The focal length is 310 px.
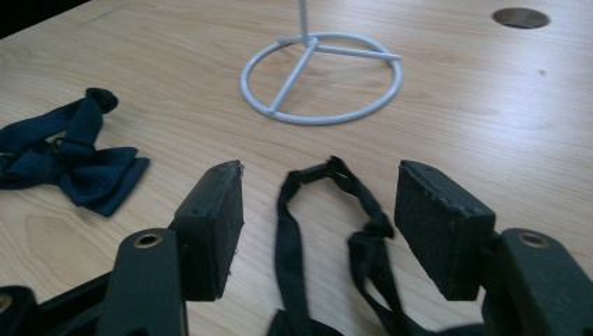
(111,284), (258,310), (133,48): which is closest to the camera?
(111,284)

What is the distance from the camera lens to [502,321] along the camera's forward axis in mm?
63

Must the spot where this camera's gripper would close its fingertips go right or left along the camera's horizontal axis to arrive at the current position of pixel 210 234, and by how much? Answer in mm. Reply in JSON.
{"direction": "left", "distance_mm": 28}

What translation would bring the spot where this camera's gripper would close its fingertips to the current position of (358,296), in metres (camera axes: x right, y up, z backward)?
(0.020, -0.053, -0.029)

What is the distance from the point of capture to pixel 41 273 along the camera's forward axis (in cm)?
16.3

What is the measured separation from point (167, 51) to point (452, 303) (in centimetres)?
33.4

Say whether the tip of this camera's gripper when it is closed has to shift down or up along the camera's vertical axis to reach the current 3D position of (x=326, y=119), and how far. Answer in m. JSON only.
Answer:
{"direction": "up", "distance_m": 0.041}

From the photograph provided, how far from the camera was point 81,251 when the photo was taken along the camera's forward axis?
0.170 m

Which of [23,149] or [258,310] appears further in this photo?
[23,149]

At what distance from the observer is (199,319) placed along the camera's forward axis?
141 millimetres

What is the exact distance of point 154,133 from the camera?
232 mm

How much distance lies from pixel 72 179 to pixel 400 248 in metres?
0.200

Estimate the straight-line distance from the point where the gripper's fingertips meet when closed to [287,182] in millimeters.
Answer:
70

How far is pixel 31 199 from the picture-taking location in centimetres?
19.9

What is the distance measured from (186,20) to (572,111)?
389 millimetres

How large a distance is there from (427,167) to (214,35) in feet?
1.016

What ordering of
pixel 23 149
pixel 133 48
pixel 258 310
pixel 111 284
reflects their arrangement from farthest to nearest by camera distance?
pixel 133 48, pixel 23 149, pixel 258 310, pixel 111 284

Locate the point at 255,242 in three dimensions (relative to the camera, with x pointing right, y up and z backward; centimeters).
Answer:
(-2.2, -4.1, -16.4)

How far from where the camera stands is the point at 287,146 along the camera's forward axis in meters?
0.210

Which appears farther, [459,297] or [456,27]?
[456,27]

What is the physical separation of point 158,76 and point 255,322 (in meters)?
0.245

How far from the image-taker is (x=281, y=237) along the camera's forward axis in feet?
0.529

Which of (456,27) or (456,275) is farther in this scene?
(456,27)

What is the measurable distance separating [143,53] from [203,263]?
1.054 ft

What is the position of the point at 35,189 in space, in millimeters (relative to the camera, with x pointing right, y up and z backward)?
(-177, -15, -205)

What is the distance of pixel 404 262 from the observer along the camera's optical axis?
150 mm

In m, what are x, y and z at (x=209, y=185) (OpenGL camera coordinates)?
(-0.024, -0.005, -0.084)
